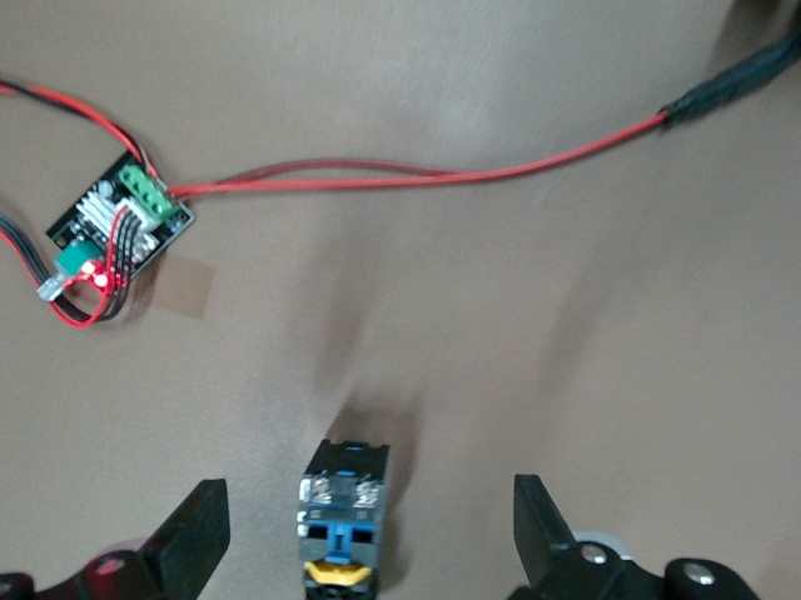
The arm's lateral step to align the jaws with the small circuit board seen at (79, 231) is 11.7 centimeters left.
In the pointing direction, the distance still to close between the jaws and the small circuit board seen at (79, 231) is 3.2 centimeters.
